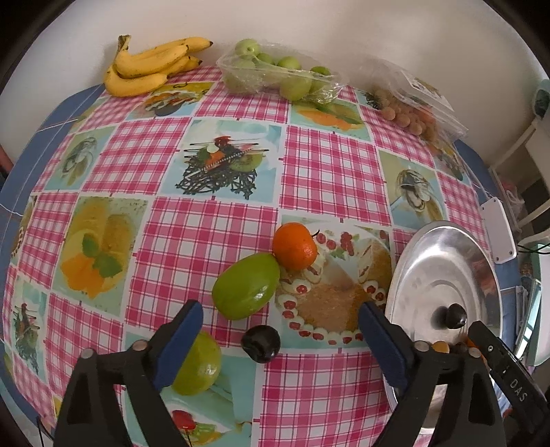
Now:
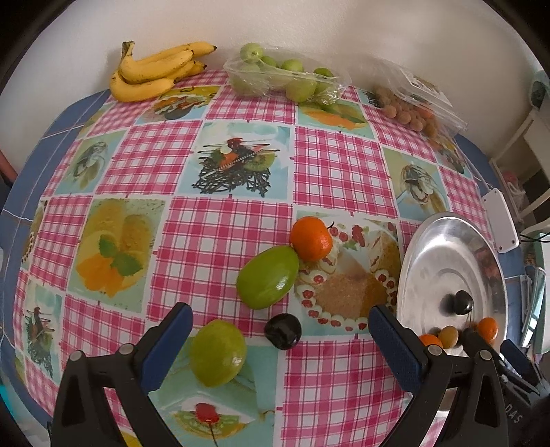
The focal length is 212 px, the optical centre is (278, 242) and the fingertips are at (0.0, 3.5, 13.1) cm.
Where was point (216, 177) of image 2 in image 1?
[200, 177]
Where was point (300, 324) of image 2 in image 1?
[279, 337]
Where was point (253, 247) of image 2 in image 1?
[234, 253]
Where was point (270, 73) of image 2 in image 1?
[264, 70]
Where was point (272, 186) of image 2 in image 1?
[258, 188]
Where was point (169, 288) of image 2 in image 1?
[147, 292]
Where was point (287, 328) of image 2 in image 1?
[264, 340]
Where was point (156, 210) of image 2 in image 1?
[138, 210]
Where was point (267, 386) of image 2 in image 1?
[244, 398]
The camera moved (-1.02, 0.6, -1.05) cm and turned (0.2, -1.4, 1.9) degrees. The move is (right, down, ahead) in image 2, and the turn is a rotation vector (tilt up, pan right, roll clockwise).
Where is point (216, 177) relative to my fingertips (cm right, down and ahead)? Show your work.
Match in image 1: (200, 177)
Lens distortion: too large to triangulate
Estimated depth ≈ 20.5 cm
Right of the camera ≈ -6.5 cm
Down from the camera ≈ -6.7 cm
From the fingertips = (right, down, depth) − fingertips = (-6.5, -6.7, 20.5) − (0.0, 3.5, 13.1) = (-6.5, -10.2, 7.4) cm
Between the fingers? no
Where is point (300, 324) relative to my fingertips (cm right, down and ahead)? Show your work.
Match in image 1: (279, 337)
Lens distortion: too large to triangulate
Estimated depth ≈ 15.0 cm
Right of the camera ≈ 1.6 cm
Down from the camera ≈ 6.2 cm
From the fingertips = (right, down, depth) − fingertips = (1.6, 6.2, 15.0) − (0.0, 3.5, 13.1) = (1.6, 2.7, 1.9) cm
Between the fingers? no
